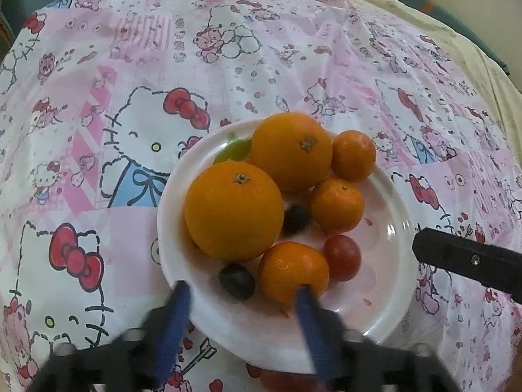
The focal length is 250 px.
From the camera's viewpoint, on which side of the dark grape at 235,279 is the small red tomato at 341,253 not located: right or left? left
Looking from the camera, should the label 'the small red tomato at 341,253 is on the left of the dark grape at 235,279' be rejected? yes
